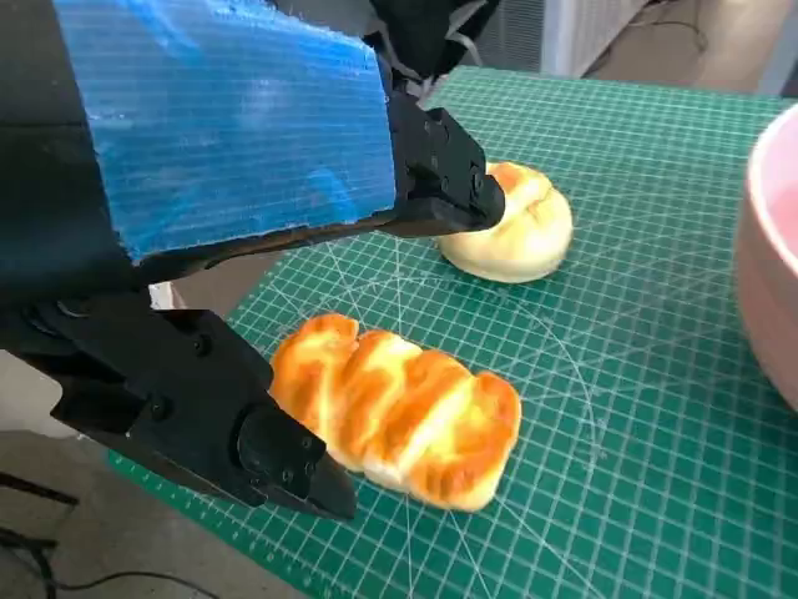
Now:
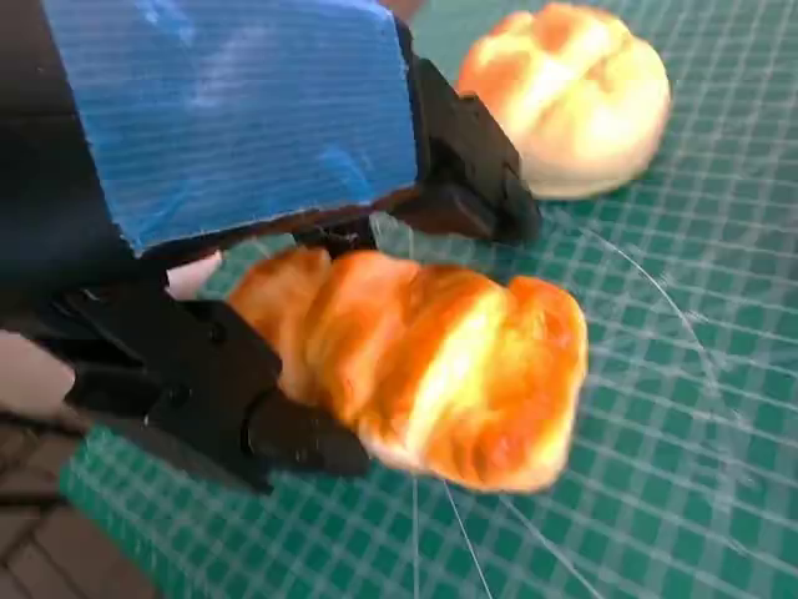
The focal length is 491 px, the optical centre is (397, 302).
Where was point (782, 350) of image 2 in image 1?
[625, 385]
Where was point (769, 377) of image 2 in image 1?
[617, 400]
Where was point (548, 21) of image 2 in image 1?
[504, 173]
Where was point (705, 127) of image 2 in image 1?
[591, 249]
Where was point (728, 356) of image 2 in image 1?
[597, 387]
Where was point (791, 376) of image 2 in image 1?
[630, 400]
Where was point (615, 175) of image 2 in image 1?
[537, 272]
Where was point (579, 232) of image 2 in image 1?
[514, 306]
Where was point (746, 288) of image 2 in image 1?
[608, 349]
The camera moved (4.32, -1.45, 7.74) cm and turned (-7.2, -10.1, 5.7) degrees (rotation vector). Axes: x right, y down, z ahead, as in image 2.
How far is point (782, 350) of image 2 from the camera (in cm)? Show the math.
In image 1: (625, 385)
Lens distortion: small
Without the rotation = (625, 385) rotated by (7.2, 10.1, -5.7) degrees = (742, 298)
Shift in y = 298 - 350 = -52 px
Pixels from centre = 298 - 302 = -4 px
Depth = (focal length · move down - pixels from centre · move ahead) / shift = (491 · (-1.45) - (-4) · 7.74) / (-52) = (-711.95 - (-30.96)) / (-52) = -680.99 / (-52) = 13.1 cm
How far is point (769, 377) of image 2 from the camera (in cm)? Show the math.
In image 1: (617, 400)
Lens distortion: small
Without the rotation = (617, 400) rotated by (7.2, 10.1, -5.7) degrees = (733, 315)
Shift in y = 315 - 377 = -62 px
Pixels from centre = 315 - 302 = 13 px
Depth = (focal length · move down - pixels from centre · move ahead) / shift = (491 · (-1.45) - 13 · 7.74) / (-62) = (-711.95 - 100.62) / (-62) = -812.57 / (-62) = 13.1 cm
